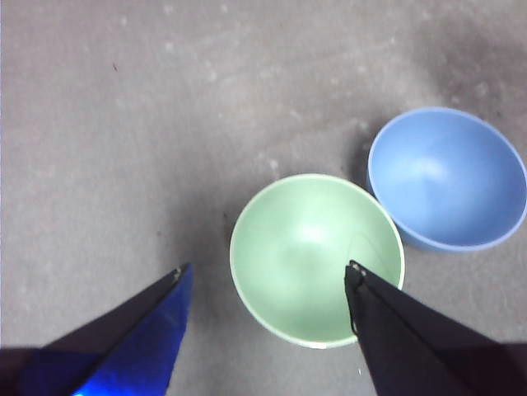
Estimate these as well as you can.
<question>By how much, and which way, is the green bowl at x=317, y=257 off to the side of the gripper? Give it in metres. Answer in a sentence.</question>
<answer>Laterally, the green bowl at x=317, y=257 lies away from the gripper tips by 0.050 metres to the right.</answer>
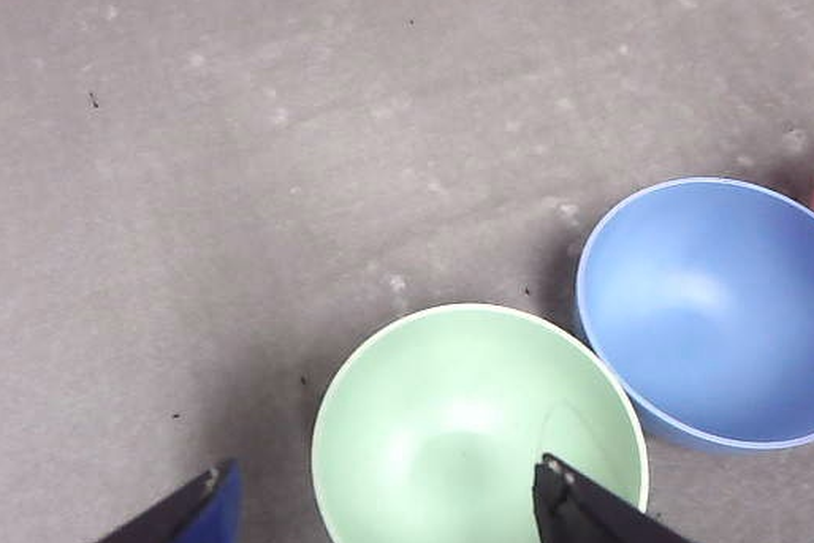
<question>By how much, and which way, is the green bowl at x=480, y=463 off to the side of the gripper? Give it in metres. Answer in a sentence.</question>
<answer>Laterally, the green bowl at x=480, y=463 lies away from the gripper tips by 0.050 metres to the right.</answer>
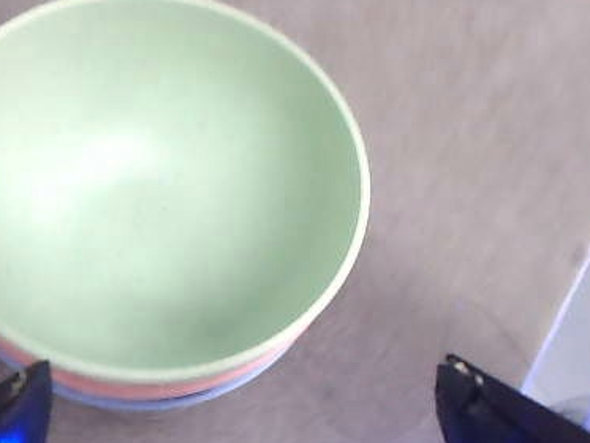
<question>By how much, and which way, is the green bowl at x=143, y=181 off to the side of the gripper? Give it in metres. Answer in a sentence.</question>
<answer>Laterally, the green bowl at x=143, y=181 lies away from the gripper tips by 0.050 metres to the left.</answer>
